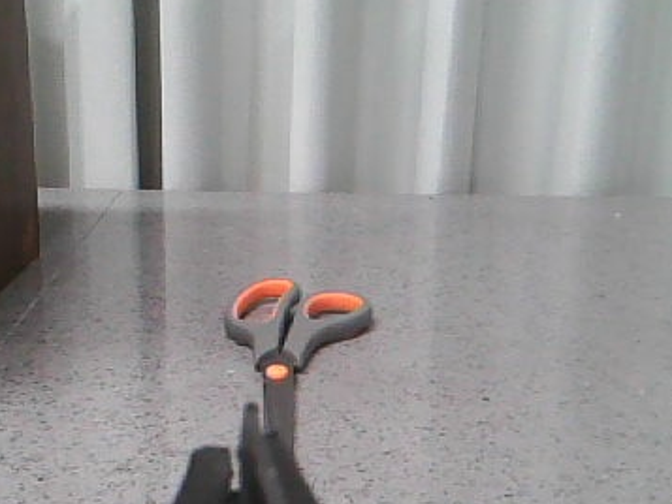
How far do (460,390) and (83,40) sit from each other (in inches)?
19.08

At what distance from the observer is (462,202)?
786mm

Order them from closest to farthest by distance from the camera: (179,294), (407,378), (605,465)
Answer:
(605,465) < (407,378) < (179,294)

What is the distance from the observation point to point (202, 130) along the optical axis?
0.787 meters

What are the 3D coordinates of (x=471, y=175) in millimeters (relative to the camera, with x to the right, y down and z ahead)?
(117, -66, 829)

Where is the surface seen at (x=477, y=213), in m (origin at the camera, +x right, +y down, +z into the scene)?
(0.110, -0.030, 0.753)

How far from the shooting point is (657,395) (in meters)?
0.441

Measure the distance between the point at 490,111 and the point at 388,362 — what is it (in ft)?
1.327

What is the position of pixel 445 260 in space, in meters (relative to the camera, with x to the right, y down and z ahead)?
(0.072, 0.006, 0.629)

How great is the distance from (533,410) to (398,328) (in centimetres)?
10.6

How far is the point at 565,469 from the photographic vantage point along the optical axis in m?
0.372

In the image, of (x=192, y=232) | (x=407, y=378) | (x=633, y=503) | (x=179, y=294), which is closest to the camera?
(x=633, y=503)

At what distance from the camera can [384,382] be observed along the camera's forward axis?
437 mm

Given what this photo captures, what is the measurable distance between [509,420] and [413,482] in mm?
71

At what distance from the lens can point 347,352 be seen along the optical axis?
470 millimetres

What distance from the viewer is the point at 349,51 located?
77.9cm

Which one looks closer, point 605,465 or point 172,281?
point 605,465

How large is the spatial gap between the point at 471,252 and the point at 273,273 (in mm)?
145

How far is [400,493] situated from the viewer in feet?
1.136

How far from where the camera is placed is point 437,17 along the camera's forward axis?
76.4 centimetres

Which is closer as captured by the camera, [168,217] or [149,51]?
[168,217]

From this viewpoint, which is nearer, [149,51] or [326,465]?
[326,465]

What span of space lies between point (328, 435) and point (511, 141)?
19.34 inches
